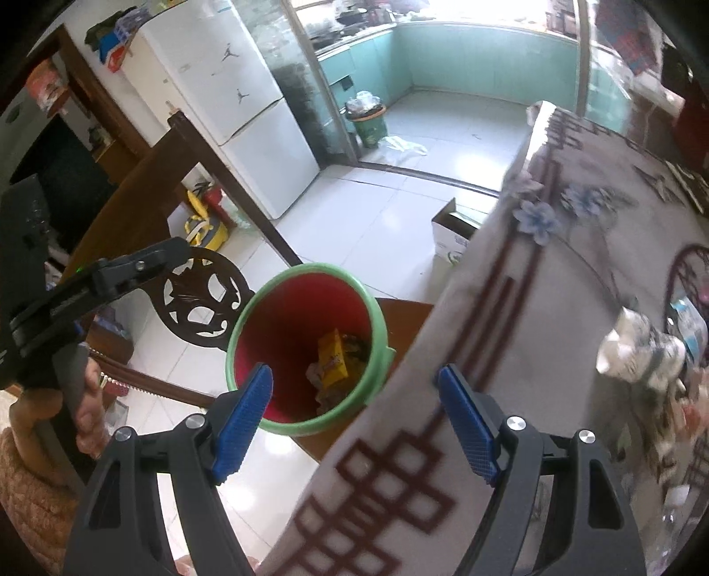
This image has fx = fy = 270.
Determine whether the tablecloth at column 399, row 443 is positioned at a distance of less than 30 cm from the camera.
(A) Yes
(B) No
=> A
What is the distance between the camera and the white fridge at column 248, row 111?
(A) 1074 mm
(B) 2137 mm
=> A
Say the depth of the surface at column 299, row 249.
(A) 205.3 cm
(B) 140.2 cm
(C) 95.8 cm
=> B
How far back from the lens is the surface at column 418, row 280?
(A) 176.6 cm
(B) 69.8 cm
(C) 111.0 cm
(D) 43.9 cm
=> C
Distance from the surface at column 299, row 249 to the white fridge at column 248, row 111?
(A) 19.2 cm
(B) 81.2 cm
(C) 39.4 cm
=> B
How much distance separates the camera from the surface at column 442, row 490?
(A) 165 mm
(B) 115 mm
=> A
